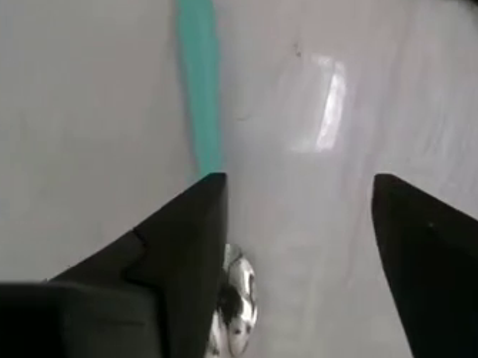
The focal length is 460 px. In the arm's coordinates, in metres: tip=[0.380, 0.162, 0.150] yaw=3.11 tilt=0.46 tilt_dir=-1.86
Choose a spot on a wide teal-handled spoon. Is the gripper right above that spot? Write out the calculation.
Wide teal-handled spoon: pixel (203, 76)
Spot straight below the gripper: (242, 174)
Offset right in the picture ≈ -0.023 m
Offset up in the picture ≈ 0.052 m
Picture right, in the arm's axes = (cos(yaw), sin(yaw)) = (cos(3.11), sin(3.11)) = (-1.000, 0.032)
Picture up, in the arm's axes = (-sin(yaw), cos(yaw)) = (-0.032, -1.000)
Move = offset right · picture right + offset up · picture up = -0.023 · (-1.000, 0.032) + 0.052 · (-0.032, -1.000) = (0.021, -0.053) m
New position = tip + move = (0.380, 0.162) + (0.021, -0.053) = (0.401, 0.109) m
Length of the move = √(0.021² + (-0.053)²) = 0.057 m
Lined up (within 0.02 m)? 0.057 ≥ 0.02, so no
